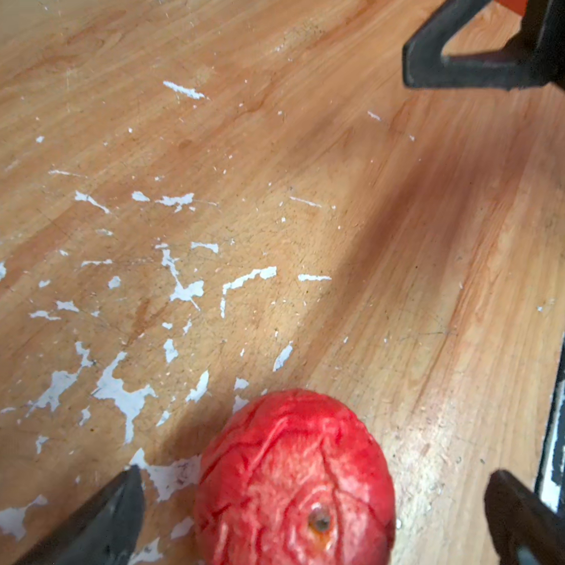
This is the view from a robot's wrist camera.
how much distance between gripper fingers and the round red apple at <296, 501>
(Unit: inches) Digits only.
0.3
